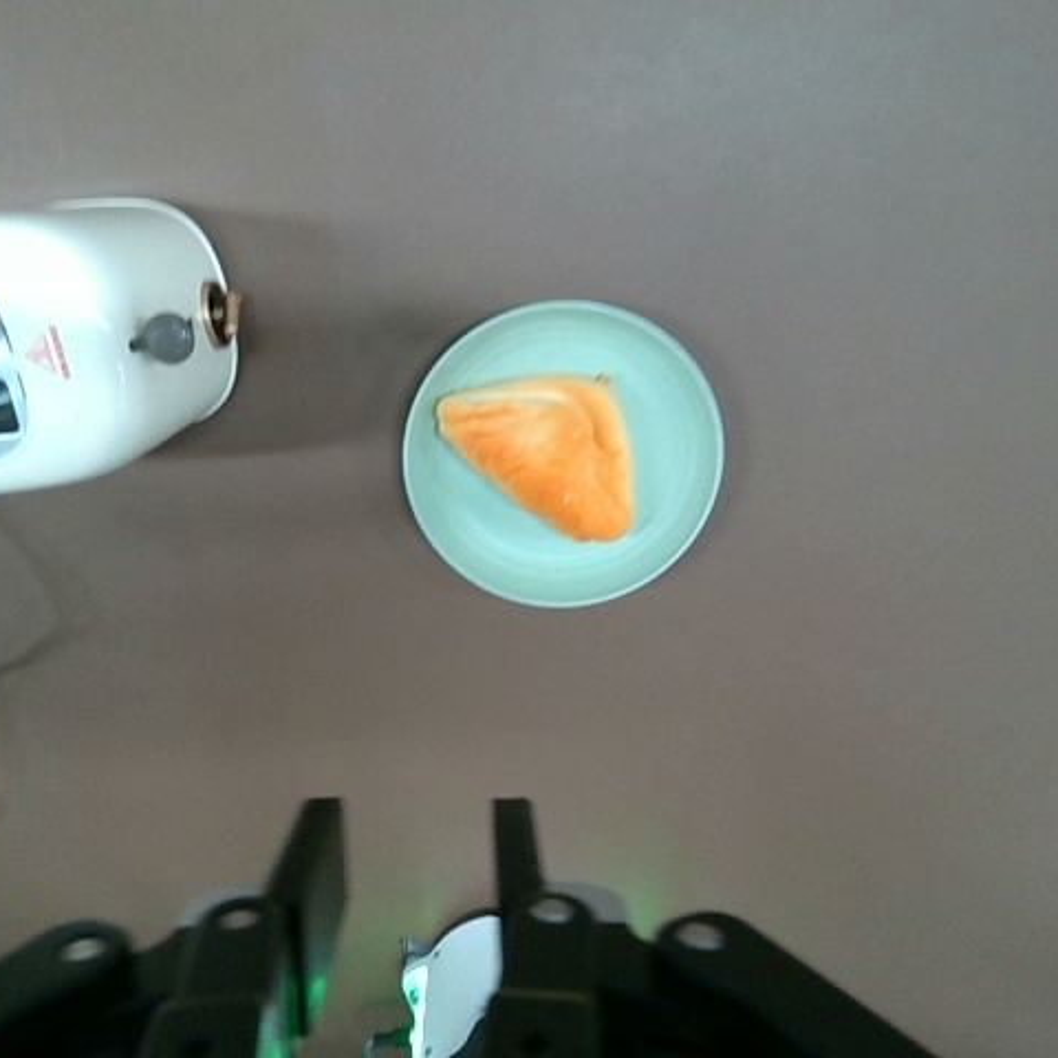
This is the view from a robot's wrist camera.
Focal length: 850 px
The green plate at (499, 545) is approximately 20.0 centimeters in width.
